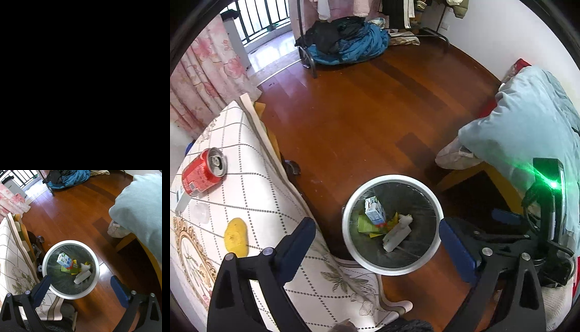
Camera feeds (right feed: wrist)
From the viewpoint of this photo, point (462, 105) is 87.3 cm away.
The table near (255, 194) lies at roughly 18.3 cm from the camera.
From the look of it, the white round bin near (349, 245) is 32.4 cm from the camera.
The scene depth at the blue-white milk carton near (375, 209) is 40.4 cm.
From the look of it, point (343, 290) is 16.3 cm from the camera.
